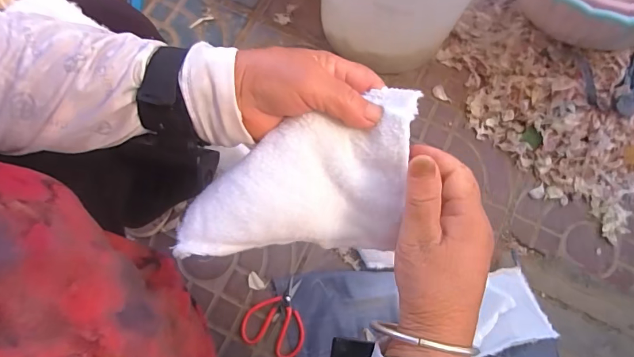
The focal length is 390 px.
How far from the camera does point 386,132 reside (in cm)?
24.3

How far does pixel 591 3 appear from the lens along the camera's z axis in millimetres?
600

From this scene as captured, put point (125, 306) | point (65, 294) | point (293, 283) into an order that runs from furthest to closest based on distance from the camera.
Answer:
point (293, 283)
point (125, 306)
point (65, 294)

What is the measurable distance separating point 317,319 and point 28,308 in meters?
0.50

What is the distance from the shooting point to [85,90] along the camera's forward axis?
245mm

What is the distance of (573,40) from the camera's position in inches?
27.30

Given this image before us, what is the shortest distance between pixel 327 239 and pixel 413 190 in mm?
79

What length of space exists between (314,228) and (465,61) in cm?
64.4

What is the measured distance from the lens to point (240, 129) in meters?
0.26

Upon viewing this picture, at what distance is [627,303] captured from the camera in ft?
2.18

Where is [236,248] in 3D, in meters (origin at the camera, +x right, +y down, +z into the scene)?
(-0.057, 0.049, 0.272)

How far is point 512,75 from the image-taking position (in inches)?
29.10

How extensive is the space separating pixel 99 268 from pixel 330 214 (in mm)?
148

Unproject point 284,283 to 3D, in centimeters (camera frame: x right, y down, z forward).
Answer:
(-5.4, 17.4, 64.7)

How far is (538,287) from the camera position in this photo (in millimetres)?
674

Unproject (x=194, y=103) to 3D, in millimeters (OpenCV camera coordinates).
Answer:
(-79, -48, 251)

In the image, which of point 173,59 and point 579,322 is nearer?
point 173,59

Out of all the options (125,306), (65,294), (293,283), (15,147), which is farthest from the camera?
(293,283)

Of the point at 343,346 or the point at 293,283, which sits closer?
the point at 343,346

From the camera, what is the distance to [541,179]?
2.342 ft

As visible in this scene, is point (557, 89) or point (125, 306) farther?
point (557, 89)

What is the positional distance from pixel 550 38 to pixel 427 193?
0.67 m

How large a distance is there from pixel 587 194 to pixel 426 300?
0.65m
